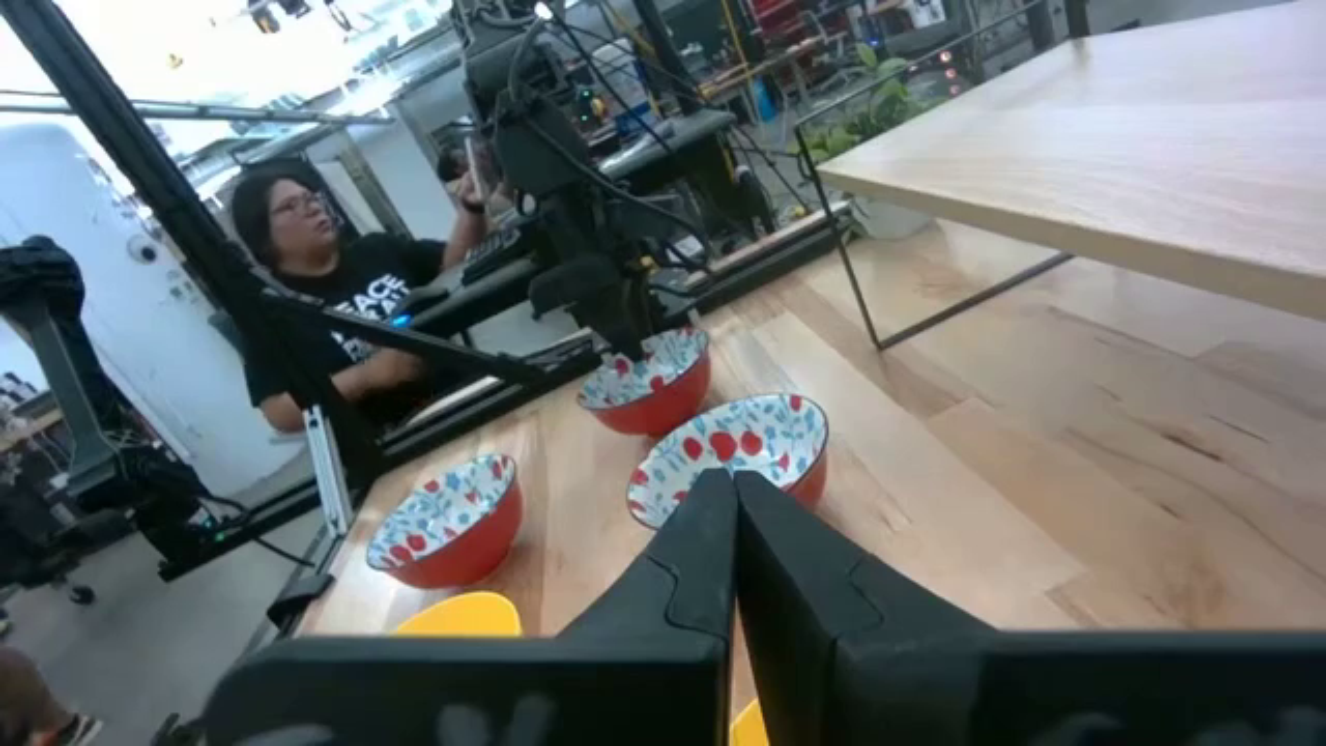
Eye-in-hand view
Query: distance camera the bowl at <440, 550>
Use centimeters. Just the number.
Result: 43
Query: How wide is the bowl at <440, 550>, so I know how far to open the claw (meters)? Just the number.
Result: 0.11
